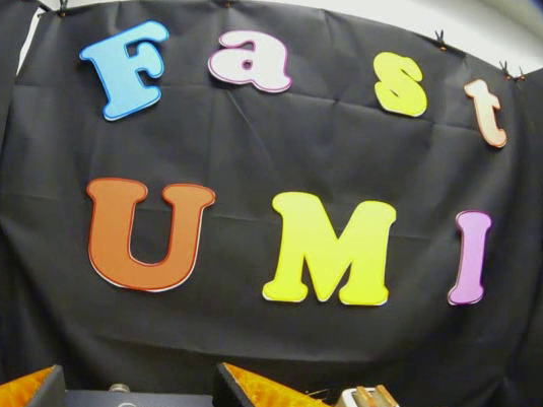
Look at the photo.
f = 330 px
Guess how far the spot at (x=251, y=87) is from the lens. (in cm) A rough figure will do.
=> 83 cm
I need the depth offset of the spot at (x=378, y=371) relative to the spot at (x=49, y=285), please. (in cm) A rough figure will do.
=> 14 cm
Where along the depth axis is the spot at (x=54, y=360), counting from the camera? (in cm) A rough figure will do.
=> 61 cm
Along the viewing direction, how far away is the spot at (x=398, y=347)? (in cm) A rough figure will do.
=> 77 cm
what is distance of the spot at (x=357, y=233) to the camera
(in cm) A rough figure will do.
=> 82 cm
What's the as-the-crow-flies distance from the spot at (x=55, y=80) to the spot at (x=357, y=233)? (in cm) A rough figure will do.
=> 94 cm
